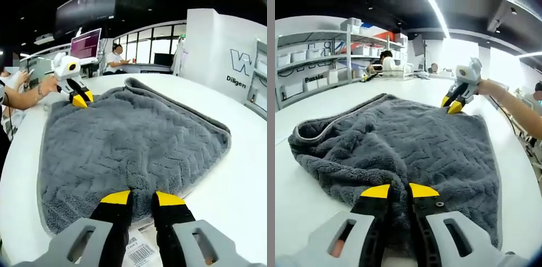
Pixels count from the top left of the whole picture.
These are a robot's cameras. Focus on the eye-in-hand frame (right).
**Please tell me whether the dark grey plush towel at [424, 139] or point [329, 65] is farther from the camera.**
Point [329, 65]

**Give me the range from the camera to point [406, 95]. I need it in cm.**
50.0 centimeters

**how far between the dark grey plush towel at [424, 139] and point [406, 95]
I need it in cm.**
36.4 centimeters

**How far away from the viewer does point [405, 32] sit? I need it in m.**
3.768 meters

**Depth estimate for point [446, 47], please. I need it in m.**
4.191 meters

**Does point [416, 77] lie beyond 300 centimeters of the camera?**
Nope

